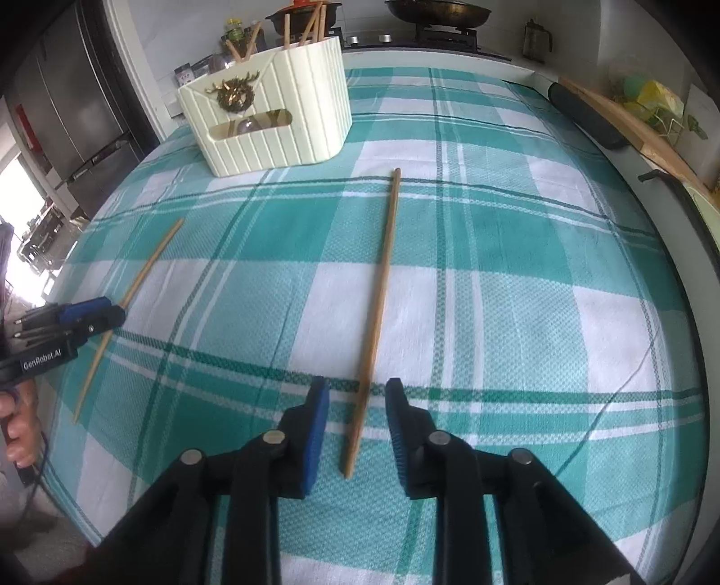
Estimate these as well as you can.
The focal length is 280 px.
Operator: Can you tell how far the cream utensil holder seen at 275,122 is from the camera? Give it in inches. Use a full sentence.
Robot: From the viewpoint of this photo, the cream utensil holder seen at 275,122 is 8.1 inches away.
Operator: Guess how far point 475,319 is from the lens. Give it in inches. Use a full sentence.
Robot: The estimated depth of point 475,319 from the camera is 5.8 inches.
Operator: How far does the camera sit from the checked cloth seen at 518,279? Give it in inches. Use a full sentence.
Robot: The checked cloth seen at 518,279 is at a depth of 6.2 inches.
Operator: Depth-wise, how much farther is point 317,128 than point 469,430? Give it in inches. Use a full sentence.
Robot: The difference in camera distance, point 317,128 minus point 469,430, is 3.8 inches.
